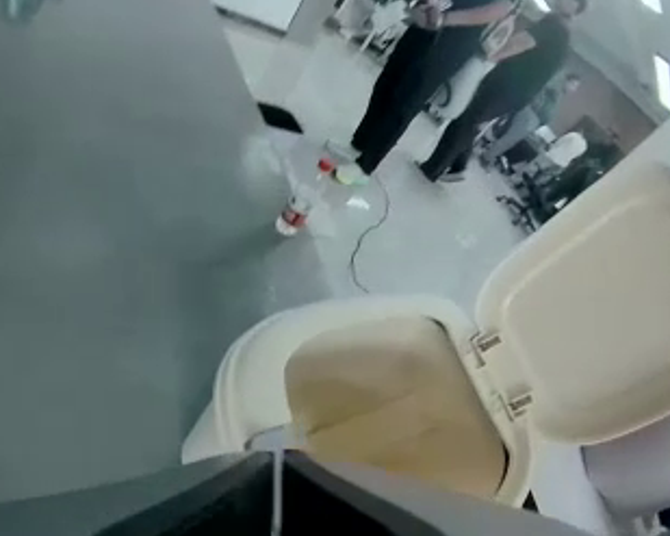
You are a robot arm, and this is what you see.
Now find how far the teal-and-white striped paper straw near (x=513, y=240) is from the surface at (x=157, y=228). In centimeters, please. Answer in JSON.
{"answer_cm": null}

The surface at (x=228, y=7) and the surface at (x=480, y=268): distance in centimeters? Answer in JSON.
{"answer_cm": 343}

